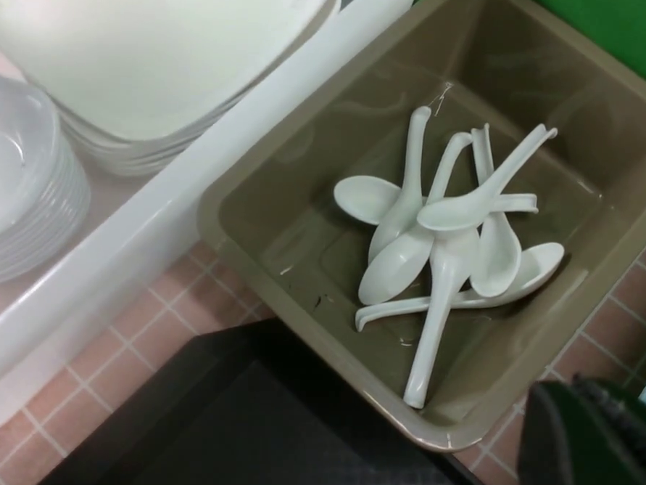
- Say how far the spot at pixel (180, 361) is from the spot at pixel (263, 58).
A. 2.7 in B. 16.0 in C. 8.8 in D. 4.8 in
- C. 8.8 in
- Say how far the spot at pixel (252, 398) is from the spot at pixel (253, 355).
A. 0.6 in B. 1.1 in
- B. 1.1 in
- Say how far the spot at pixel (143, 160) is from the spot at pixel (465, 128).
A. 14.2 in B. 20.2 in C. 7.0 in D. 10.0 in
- D. 10.0 in
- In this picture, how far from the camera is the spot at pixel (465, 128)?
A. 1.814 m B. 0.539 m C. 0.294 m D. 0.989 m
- B. 0.539 m
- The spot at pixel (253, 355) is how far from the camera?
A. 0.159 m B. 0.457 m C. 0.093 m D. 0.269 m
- B. 0.457 m
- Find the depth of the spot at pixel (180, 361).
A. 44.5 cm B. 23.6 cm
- A. 44.5 cm
